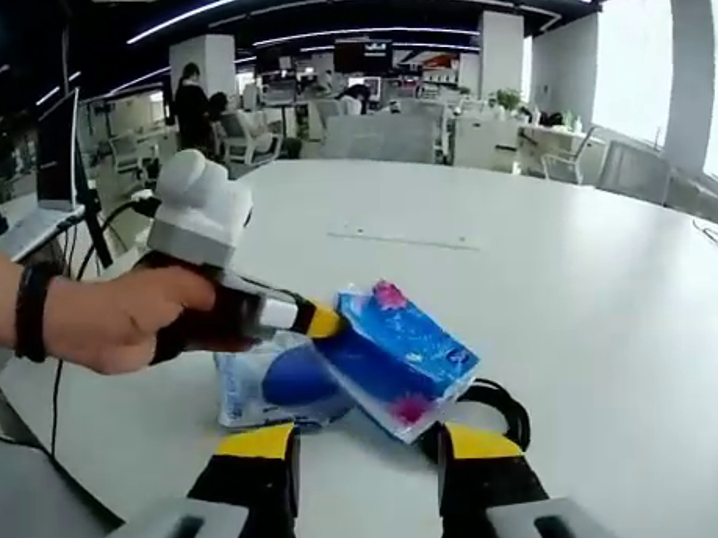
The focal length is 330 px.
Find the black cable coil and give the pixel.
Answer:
[493, 412]

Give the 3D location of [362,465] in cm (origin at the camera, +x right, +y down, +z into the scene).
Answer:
(0.3, 17.1, 25.3)

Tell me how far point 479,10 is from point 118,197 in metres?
6.589

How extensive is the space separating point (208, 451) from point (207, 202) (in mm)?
230

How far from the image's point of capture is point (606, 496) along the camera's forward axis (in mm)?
182

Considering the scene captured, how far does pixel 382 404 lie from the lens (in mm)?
254

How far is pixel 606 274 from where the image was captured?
50.0 cm

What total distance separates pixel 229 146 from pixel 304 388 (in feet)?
10.334

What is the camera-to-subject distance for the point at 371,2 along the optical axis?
4.408 metres

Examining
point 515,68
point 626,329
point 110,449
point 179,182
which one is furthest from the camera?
point 515,68

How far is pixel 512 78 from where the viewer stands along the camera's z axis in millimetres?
4766

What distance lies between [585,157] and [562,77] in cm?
273.4

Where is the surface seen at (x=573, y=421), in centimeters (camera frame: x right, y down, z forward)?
(22.4, 15.8, 26.5)

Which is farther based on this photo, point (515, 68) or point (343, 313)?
point (515, 68)

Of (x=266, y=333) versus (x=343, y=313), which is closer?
(x=266, y=333)

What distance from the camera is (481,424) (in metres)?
0.281

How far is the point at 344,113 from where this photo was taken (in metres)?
2.615

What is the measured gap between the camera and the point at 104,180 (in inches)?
141.96
